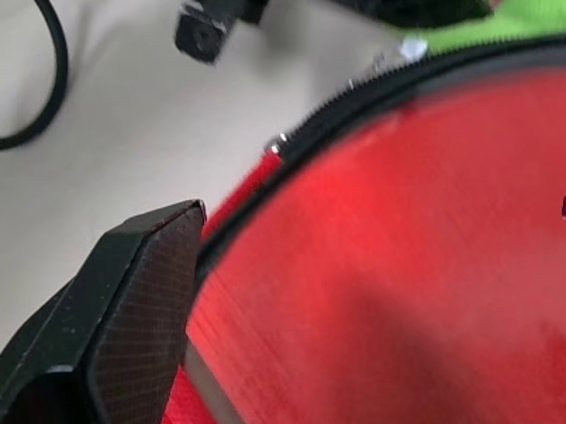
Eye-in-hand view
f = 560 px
When point (559, 45) and point (27, 124) are compared by distance to the camera, the closer is point (559, 45).
Measured in 3D, the distance from point (292, 347) to point (303, 141) is 5.8 cm.
Point (234, 111) is at a depth of 22.0 cm.
Of the pair point (362, 324) and point (137, 379), the one farther out is point (362, 324).
The distance from the camera to point (292, 347) is 14.4 cm.
The estimated depth of point (303, 141) from the camera is 16.1 cm.
The real-world distance between point (27, 124) and point (137, 379) is approximately 19.4 cm.
From point (559, 45) to point (234, 111) it is 12.0 cm.
